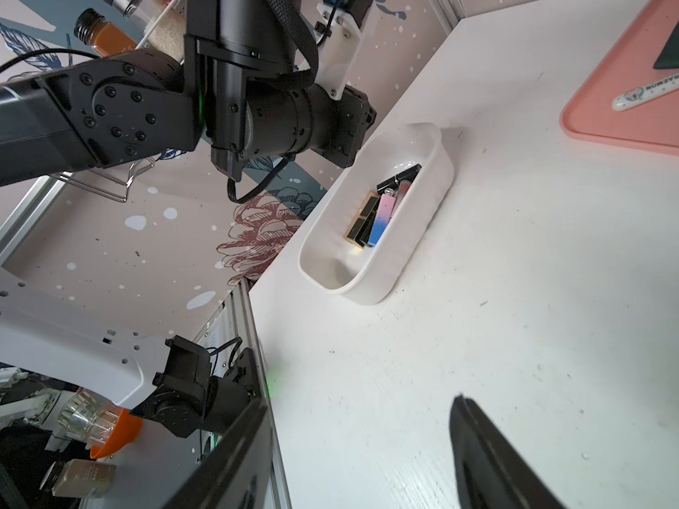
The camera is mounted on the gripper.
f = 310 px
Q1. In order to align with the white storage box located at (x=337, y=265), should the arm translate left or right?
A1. From what I can see, left.

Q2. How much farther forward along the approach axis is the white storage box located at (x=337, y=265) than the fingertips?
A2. 35.3cm more.

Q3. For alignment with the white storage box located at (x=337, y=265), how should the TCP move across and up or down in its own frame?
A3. It's 3.7cm to the left and 16.4cm down.

